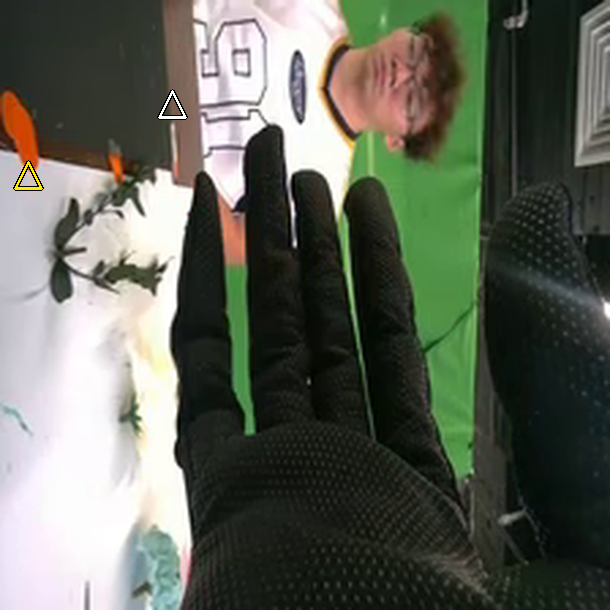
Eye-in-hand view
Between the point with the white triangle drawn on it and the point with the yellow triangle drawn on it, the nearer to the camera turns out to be the point with the yellow triangle drawn on it.
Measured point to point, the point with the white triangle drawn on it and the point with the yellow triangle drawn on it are twenty-two centimetres apart.
